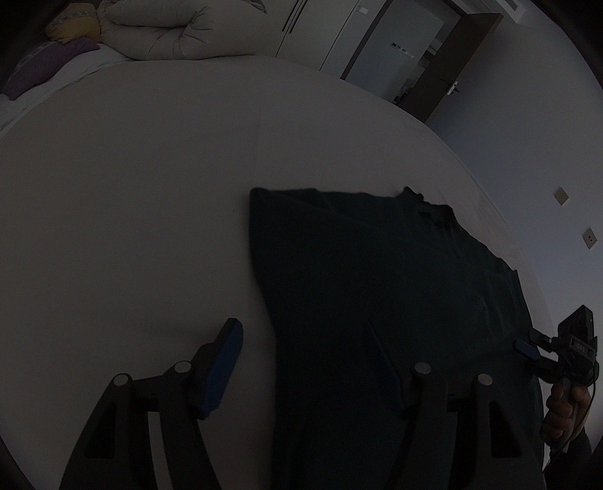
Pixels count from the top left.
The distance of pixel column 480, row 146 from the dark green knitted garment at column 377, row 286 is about 1.912 meters.
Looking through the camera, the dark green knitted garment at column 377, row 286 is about 0.163 meters away.
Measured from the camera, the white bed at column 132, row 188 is 0.141 meters away.
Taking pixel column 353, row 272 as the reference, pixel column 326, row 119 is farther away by 0.197 meters.
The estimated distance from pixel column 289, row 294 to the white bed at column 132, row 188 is 0.150 meters.
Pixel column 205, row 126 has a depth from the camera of 0.221 meters.
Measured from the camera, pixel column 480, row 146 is 1.216 meters away.
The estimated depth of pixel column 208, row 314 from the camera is 0.119 meters.
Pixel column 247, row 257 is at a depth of 0.149 meters.
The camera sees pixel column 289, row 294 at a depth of 0.138 meters.
